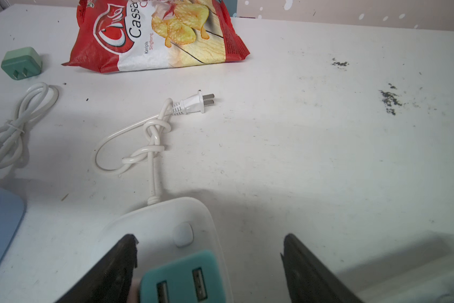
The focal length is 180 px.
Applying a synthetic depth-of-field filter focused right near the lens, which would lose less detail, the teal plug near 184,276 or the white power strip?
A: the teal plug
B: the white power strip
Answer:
A
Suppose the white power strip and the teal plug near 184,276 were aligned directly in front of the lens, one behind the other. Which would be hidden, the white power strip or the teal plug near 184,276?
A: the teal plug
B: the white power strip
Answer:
B
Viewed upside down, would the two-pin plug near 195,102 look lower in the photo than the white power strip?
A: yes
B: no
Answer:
A
